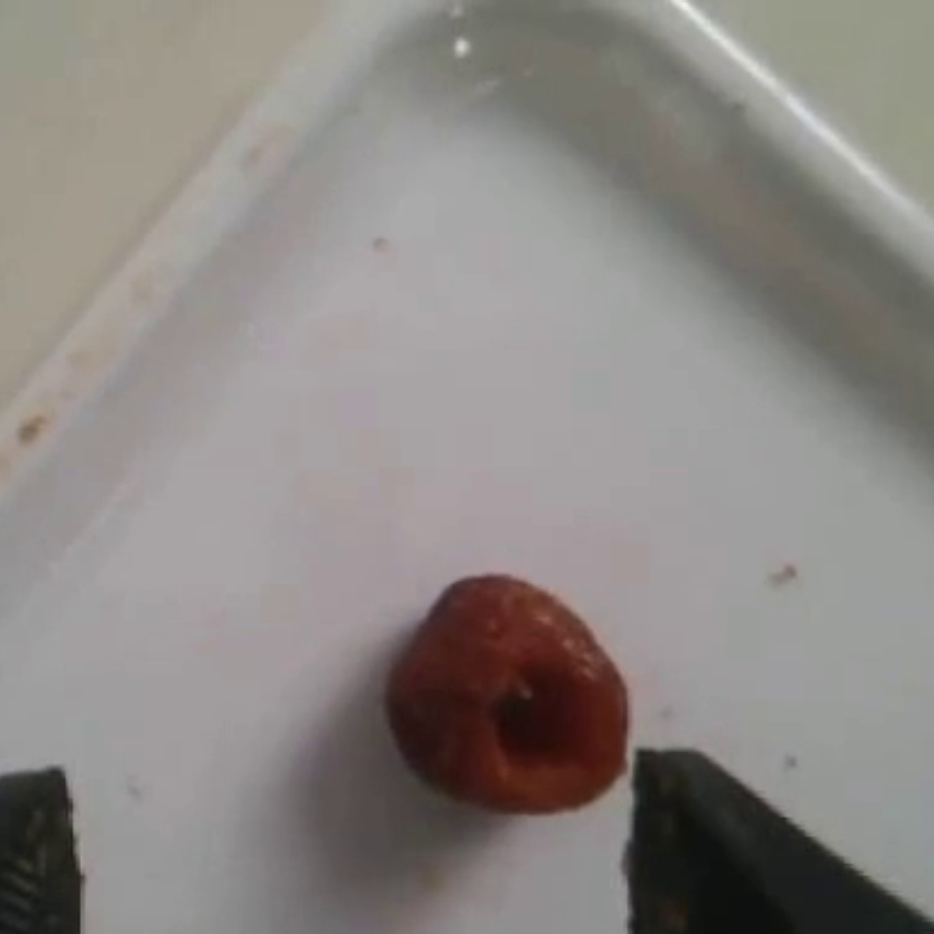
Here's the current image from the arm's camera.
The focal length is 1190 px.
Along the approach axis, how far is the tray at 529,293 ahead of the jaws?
Roughly 5.2 centimeters.
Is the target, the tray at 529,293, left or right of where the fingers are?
The answer is right.
